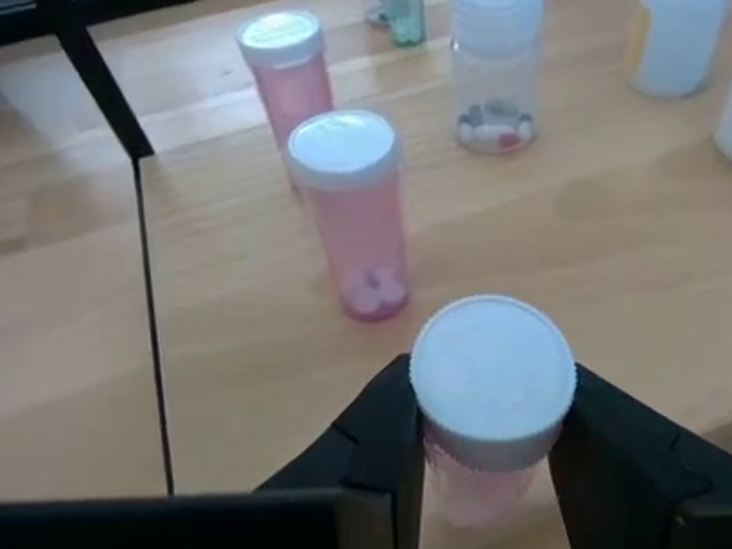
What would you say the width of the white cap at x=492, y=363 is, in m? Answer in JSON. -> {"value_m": 0.025}
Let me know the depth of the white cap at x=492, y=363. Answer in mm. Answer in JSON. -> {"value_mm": 91}
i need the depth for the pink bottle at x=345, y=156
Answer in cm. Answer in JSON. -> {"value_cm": 14.1}
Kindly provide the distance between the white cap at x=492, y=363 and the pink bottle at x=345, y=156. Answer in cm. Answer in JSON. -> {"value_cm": 7.3}
